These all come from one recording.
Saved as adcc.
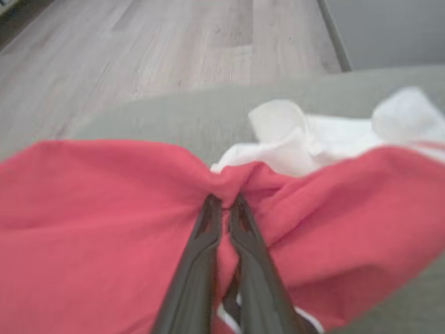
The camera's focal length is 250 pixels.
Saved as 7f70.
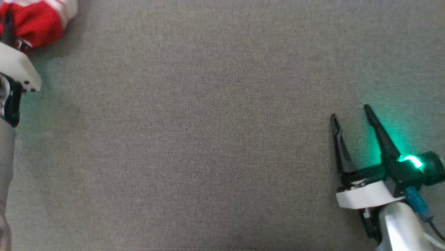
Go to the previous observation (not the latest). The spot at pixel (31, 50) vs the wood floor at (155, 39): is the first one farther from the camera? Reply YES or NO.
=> YES
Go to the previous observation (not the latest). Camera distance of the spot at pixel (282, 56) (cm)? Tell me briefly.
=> Close to 93 centimetres.
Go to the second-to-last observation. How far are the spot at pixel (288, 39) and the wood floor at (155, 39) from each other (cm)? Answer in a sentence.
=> The distance is about 64 centimetres.
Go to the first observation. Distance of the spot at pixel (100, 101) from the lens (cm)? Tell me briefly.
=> Around 96 centimetres.
